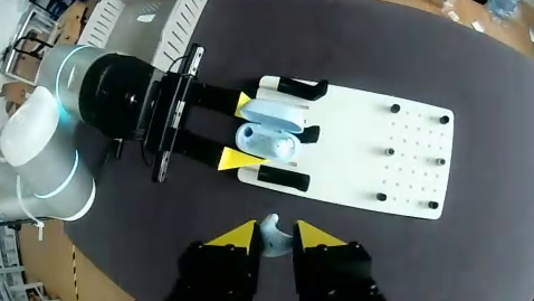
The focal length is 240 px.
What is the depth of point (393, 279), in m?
0.27
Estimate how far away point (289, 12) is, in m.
0.37
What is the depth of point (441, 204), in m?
0.27
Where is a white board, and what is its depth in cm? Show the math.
Pixel: (350, 168)
Edges: (338, 203), (360, 91)
Span in pixels = sqrt((360 - 338)^2 + (203 - 91)^2) = 114 px
Physical span ≈ 15.6 cm
Distance = focal length * physical span / span in pixels = 240 * 15.6 / 114 = 32.8 cm
